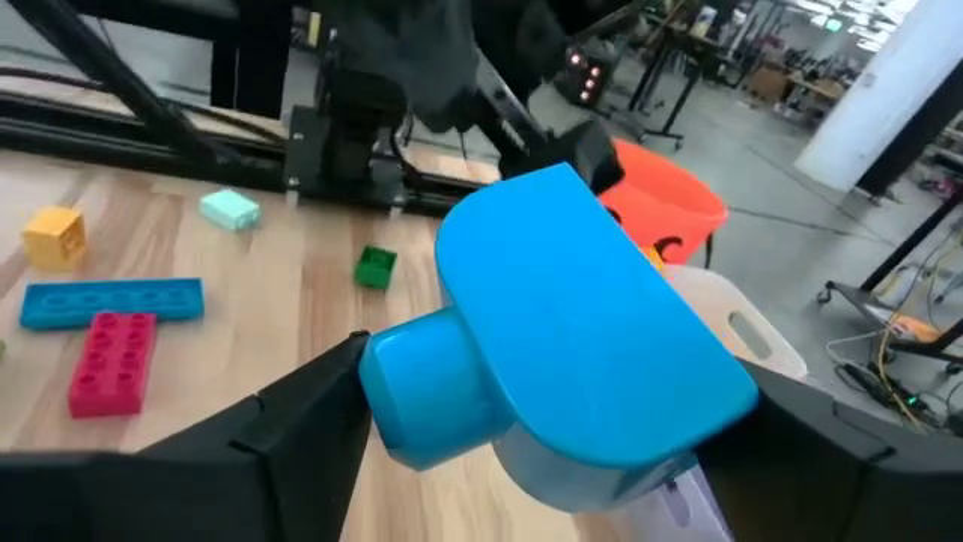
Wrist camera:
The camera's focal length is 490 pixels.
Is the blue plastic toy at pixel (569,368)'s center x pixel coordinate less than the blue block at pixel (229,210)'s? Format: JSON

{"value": "no"}

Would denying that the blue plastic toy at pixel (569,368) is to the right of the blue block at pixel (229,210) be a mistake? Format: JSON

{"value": "yes"}

